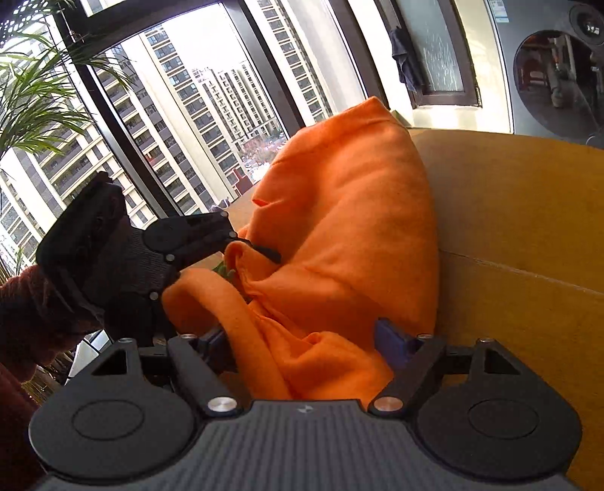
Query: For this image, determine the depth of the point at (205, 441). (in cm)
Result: Estimated at 4.5 cm.
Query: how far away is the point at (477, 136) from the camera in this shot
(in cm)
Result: It's about 33.7 cm away.
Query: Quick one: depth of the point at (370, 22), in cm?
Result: Somewhere near 114.1 cm.
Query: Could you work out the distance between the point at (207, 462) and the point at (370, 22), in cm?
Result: Around 178.7 cm, point to point.
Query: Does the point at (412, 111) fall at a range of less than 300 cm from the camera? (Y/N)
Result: Y
